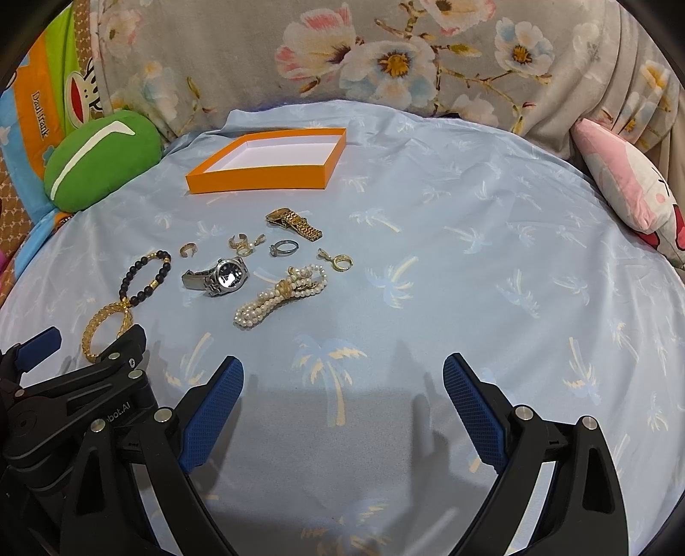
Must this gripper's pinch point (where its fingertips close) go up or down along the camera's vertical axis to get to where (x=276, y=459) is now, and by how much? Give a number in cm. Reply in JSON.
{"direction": "down", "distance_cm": 4.7}

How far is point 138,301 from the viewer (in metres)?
0.18

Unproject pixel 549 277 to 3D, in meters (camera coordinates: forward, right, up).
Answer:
(0.193, 0.191, 0.009)

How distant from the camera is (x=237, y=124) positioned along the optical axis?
47.0 centimetres

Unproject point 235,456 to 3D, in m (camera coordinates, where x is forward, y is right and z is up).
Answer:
(0.105, -0.054, -0.085)

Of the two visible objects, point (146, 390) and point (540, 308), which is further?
point (540, 308)

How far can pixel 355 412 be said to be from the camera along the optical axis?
0.12 m

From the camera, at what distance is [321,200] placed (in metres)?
0.29

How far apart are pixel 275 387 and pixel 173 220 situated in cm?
26.5

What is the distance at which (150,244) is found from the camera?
0.24 meters

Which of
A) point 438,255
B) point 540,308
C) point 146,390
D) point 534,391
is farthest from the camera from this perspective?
point 438,255

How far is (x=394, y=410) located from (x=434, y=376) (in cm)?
3.1

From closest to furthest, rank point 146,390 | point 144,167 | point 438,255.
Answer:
point 146,390
point 438,255
point 144,167

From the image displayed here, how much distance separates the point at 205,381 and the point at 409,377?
11.9 cm

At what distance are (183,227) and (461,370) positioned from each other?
0.30 m

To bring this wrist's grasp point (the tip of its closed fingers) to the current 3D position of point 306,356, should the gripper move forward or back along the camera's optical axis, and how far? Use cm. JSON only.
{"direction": "forward", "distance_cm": 2.0}

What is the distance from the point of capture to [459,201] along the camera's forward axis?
0.28 metres

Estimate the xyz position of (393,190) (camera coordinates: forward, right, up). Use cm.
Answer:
(30.3, 5.9, 11.8)

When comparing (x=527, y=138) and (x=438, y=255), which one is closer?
(x=438, y=255)

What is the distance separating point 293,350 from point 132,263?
0.22m

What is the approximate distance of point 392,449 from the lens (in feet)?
0.36

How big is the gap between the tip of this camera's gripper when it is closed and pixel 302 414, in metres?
0.04

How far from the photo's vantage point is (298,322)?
0.548 ft

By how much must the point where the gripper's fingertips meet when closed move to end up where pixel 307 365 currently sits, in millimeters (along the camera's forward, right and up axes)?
(16, -22, -8)

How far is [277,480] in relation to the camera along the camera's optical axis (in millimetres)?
98

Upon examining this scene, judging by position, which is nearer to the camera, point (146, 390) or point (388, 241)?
point (146, 390)

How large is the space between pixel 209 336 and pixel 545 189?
53.0 cm
